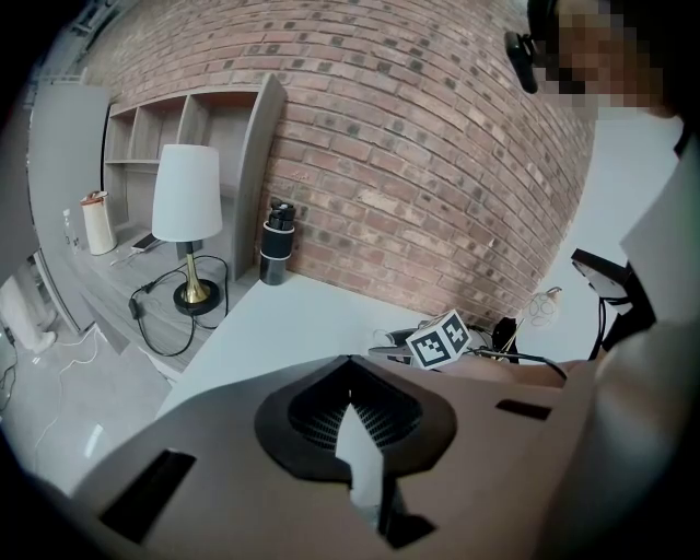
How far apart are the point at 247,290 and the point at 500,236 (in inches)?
37.43

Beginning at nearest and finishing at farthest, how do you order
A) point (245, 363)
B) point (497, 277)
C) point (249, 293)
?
point (245, 363) → point (249, 293) → point (497, 277)

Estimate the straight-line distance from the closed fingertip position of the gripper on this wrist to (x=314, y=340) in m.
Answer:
0.326

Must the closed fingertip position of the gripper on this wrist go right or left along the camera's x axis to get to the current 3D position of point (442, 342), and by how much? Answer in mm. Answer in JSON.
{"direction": "right", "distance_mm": 136}

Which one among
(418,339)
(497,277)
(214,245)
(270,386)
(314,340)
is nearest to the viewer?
(270,386)

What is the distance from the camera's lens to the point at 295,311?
1.520ft

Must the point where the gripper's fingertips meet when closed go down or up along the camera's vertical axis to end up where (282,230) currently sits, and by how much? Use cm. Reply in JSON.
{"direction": "up", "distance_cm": 18.3}

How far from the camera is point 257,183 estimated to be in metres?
0.426

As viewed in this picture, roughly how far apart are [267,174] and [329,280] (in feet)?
1.413

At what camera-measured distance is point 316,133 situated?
391mm

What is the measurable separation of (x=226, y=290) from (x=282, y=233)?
0.823 feet

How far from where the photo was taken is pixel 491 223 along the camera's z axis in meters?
0.494

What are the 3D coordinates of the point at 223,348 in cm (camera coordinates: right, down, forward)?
(-26.6, 15.2, 28.8)

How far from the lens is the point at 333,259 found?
58.9cm

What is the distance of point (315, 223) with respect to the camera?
528mm

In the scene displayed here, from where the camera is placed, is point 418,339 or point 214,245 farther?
point 214,245

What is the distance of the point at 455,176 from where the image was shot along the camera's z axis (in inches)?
16.96

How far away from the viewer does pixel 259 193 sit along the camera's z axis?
0.464 meters

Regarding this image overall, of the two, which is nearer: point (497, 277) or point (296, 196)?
point (296, 196)

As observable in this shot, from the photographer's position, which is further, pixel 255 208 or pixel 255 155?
pixel 255 208

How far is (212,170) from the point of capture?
0.764ft

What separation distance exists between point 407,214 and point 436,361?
43.8 cm

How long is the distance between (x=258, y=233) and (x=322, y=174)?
30.3 cm

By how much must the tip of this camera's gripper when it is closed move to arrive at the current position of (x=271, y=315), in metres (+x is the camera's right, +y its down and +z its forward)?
(-0.215, 0.049, 0.307)

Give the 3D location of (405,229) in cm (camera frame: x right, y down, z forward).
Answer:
(19.0, -16.3, 52.7)

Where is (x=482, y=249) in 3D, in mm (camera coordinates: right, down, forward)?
(533, -110, 546)

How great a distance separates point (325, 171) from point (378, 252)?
31.7 cm
